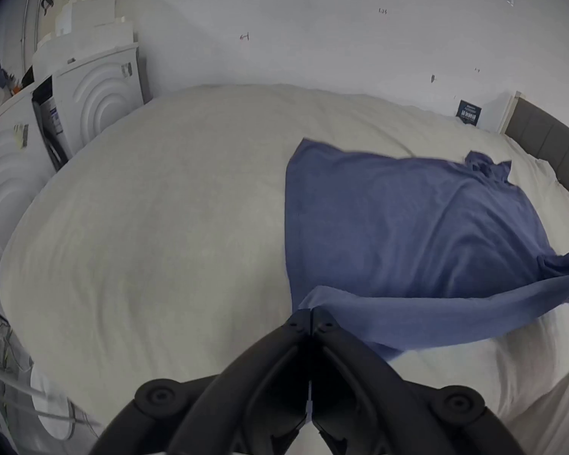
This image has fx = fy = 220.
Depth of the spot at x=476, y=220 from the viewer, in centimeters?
27.3 cm.

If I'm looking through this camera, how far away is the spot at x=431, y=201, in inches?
About 11.8 in.

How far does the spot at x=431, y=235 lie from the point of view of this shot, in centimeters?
25.3 cm from the camera.

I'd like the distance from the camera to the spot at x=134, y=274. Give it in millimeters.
I'd estimate 230 mm.

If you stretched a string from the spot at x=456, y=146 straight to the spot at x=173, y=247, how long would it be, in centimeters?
78.0 cm or so.

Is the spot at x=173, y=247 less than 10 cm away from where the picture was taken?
No

